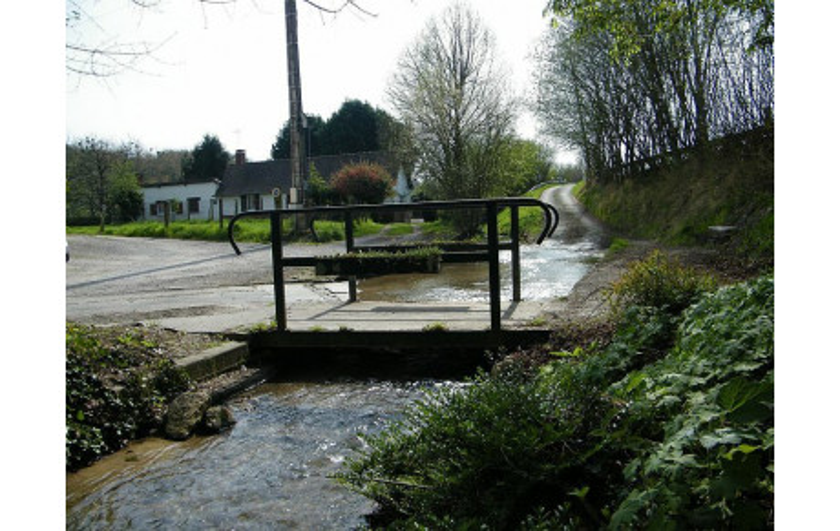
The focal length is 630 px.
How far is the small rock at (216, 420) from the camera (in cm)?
399.1
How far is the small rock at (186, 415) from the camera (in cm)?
397.7
